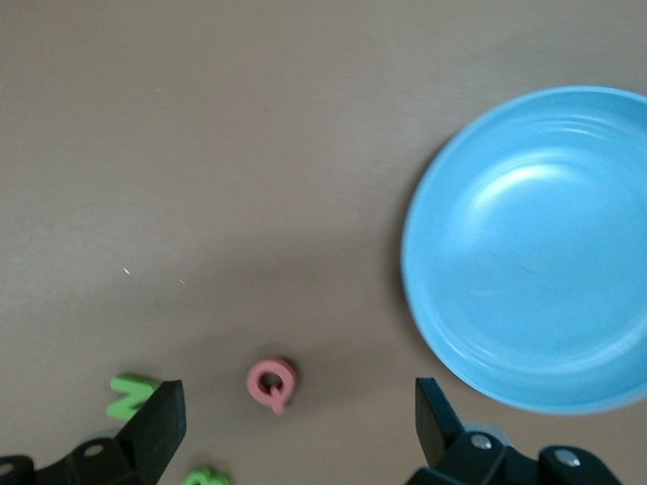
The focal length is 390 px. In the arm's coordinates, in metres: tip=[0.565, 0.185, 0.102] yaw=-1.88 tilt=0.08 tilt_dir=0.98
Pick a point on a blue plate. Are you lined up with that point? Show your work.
Blue plate: at (545, 254)
Where the gripper would land: (320, 315)
Offset right in the image ≈ 0.149 m
Offset up in the image ≈ 0.041 m
Image right, in the arm's axes = (cos(yaw), sin(yaw)) = (cos(-1.88), sin(-1.88)) = (-0.304, -0.953)
Image up, in the arm's axes = (-sin(yaw), cos(yaw)) = (0.953, -0.304)
Move = offset right × image right + offset up × image up = 0.149 × (-0.304, -0.953) + 0.041 × (0.953, -0.304) = (-0.006, -0.154) m
Target = tip + move = (0.565, 0.185) + (-0.006, -0.154) = (0.559, 0.031) m
Distance to move = √((-0.006)² + (-0.154)²) = 0.154 m
Lined up (within 0.02 m)? 0.154 ≥ 0.02, so no
